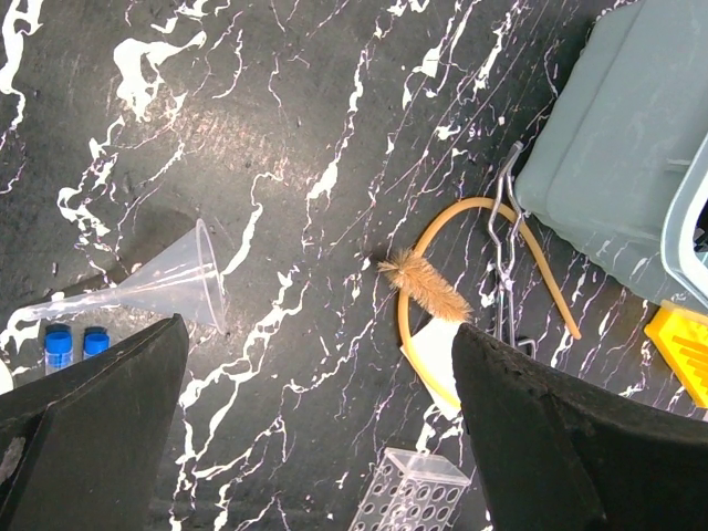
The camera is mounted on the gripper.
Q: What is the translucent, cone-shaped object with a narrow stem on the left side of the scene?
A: It is a plastic funnel.
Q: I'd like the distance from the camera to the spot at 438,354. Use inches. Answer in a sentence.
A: The camera depth at the spot at 438,354 is 15.7 inches.
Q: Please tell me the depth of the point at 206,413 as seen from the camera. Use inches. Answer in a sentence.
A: In this image, the depth of the point at 206,413 is roughly 12.3 inches.
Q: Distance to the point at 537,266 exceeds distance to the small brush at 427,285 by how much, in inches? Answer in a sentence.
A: The depth offset of the point at 537,266 relative to the small brush at 427,285 is 3.7 inches.
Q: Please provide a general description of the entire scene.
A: The photo looks down on a black surface with white marble-like veining, on which various laboratory-style items are scattered. A clear funnel and two blue-capped vials lie on the left, while flexible tubing, a bristled brush, a metal tool and a grey-green bin are on the right. A clear perforated rack is near the bottom, and two dark gripper fingers extend into view from the lower edge.
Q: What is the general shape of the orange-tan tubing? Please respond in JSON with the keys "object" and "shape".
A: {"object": "orange-tan tubing", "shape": "curved arch"}
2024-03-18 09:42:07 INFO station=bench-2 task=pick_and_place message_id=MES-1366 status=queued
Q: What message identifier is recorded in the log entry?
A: The recorded message identifier is MES-1366.
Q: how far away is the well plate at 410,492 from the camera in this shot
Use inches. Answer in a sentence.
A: The depth of the well plate at 410,492 is 15.3 inches.
